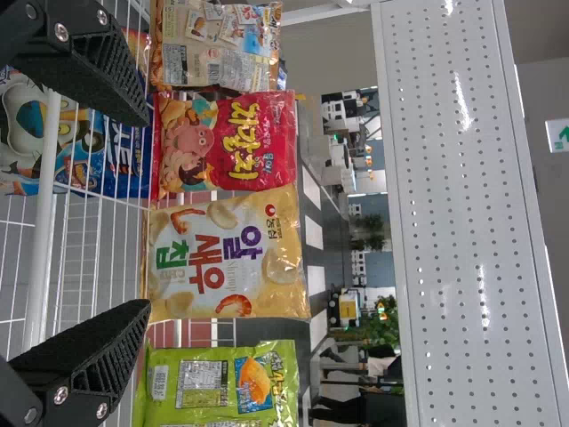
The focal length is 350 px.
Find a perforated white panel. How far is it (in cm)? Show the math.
Pixel: (462, 214)
Opposite edges: (391, 222), (538, 207)
Apparent size = sqrt((538 - 391)**2 + (222 - 207)**2) = 148 px
Real size ~ 19.1 cm
Depth = focal length * real size / apparent size = 350 * 19.1 / 148 = 45.2 cm
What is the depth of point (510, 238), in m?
0.461
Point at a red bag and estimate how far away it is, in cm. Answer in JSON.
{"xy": [227, 143], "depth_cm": 52.0}
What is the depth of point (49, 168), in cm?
35.4
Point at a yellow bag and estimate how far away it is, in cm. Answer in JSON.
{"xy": [227, 253], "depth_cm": 47.0}
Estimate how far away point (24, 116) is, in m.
0.511
